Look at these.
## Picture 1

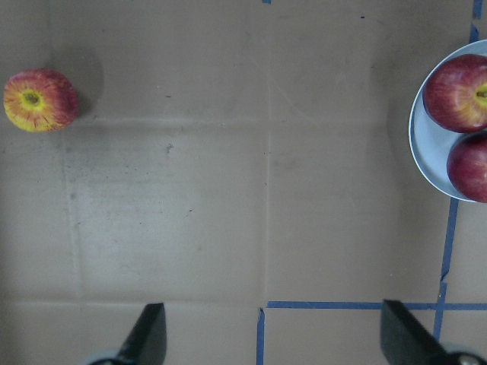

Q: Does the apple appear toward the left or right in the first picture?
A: left
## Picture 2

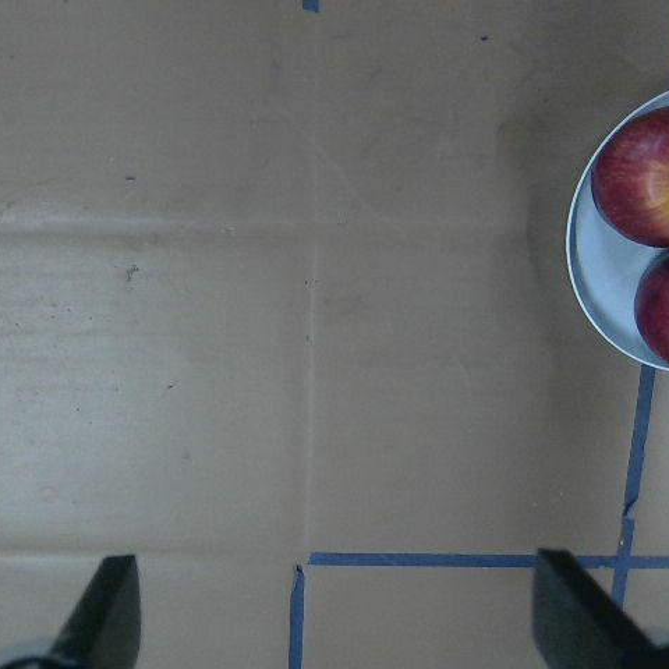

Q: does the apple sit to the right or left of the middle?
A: right
